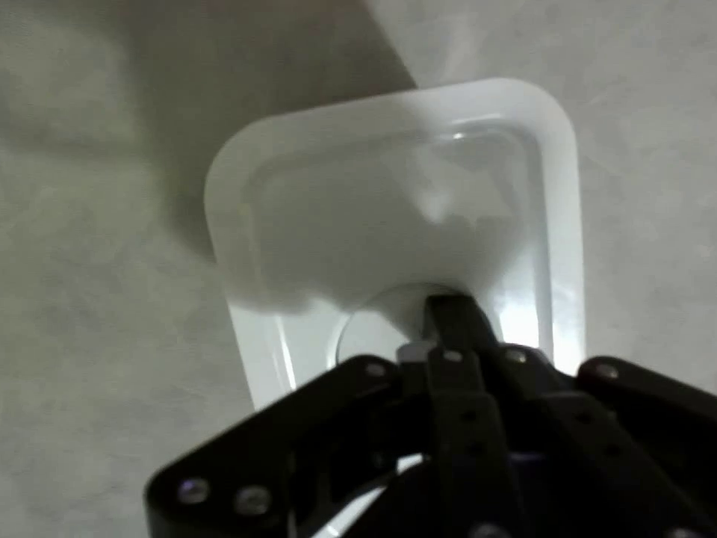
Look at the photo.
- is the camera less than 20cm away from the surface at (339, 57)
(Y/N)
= N
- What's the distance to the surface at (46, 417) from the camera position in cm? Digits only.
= 36.3
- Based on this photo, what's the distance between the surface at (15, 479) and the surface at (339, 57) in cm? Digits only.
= 35.4
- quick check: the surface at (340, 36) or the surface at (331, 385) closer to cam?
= surface at (331, 385)
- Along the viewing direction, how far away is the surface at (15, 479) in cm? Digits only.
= 37.8
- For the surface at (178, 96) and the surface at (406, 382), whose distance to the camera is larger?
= surface at (178, 96)
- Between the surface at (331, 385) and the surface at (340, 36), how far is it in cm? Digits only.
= 23.6
